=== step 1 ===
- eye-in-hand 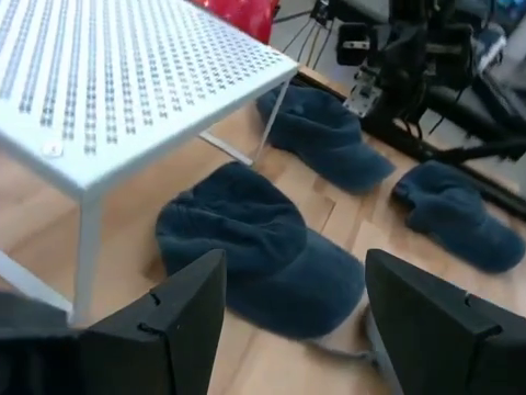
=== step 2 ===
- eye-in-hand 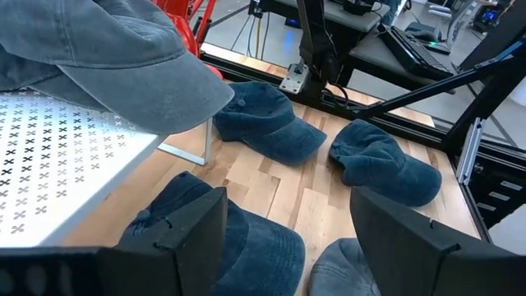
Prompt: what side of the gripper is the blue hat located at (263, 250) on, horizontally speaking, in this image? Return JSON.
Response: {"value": "left"}

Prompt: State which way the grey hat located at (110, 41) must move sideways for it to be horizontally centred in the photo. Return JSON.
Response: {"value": "right"}

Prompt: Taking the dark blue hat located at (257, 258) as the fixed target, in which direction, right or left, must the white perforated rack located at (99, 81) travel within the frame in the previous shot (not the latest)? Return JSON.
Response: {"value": "right"}

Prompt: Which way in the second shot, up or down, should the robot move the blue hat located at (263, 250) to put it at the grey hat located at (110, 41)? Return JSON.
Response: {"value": "up"}

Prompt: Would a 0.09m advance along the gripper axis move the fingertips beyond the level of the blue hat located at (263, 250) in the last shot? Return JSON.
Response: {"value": false}

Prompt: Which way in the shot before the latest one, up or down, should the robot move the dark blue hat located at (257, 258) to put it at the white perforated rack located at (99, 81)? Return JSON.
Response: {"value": "up"}

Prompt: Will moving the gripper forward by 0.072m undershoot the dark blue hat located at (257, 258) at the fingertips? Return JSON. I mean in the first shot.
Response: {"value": true}

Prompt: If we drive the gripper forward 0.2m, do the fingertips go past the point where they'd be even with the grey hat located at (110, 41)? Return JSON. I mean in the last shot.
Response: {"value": true}

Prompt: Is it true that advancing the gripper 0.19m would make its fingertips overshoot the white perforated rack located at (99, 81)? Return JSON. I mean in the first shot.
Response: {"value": true}

